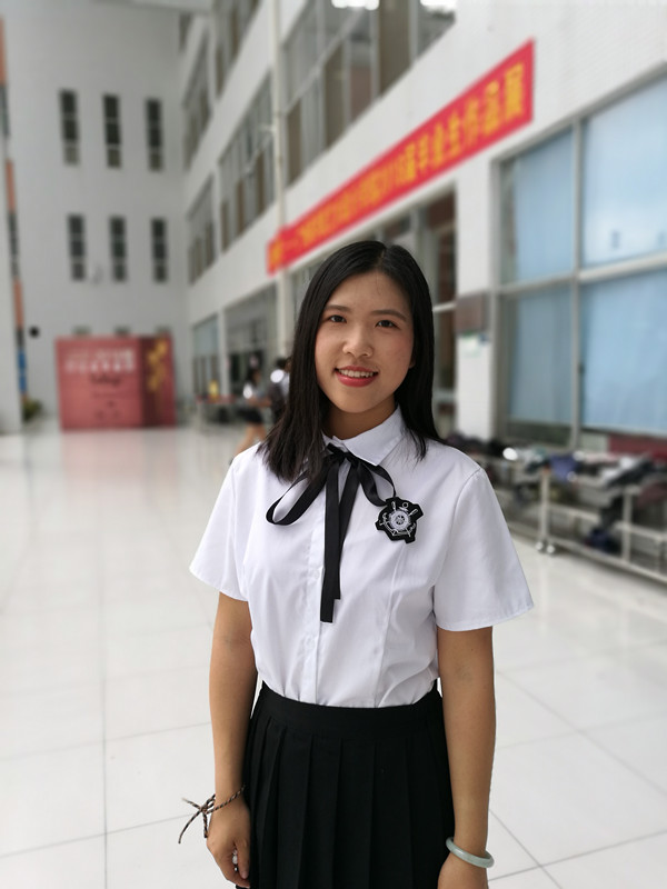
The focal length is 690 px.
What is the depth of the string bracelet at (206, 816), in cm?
104.0
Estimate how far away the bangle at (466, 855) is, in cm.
97.5
